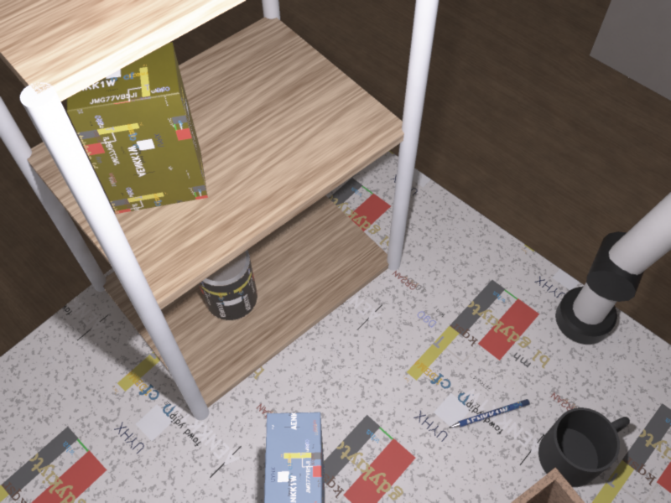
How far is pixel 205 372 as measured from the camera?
950 mm

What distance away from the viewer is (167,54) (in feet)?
2.086

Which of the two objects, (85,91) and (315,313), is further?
(315,313)

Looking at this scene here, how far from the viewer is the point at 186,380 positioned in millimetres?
811

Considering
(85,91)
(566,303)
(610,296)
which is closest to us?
(85,91)

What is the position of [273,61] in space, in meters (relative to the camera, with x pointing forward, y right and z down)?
(0.849, -0.074, -0.230)

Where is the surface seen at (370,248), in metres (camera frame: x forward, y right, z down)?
(1.051, 0.052, -0.004)

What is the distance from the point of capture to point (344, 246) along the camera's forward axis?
3.455ft

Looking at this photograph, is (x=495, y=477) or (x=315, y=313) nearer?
(x=495, y=477)

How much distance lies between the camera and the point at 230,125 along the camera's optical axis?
796 millimetres

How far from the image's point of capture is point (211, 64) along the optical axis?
0.847 meters

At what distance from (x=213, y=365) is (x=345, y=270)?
23.4 cm

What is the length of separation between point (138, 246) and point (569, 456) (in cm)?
59.5

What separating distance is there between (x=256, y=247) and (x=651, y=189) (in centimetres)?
159.7

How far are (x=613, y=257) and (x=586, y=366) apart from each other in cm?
19.6

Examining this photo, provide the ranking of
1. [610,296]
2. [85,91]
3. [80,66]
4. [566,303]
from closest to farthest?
[80,66] → [85,91] → [610,296] → [566,303]

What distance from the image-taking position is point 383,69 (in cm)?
246.9

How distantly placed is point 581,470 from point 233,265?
19.28 inches

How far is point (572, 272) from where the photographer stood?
6.687 ft

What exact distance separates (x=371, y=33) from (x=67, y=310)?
73.03 inches

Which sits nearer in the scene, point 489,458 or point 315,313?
point 489,458

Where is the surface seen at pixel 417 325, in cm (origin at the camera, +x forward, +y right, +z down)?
(99.9, 11.6, 10.6)

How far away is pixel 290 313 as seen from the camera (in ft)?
3.265
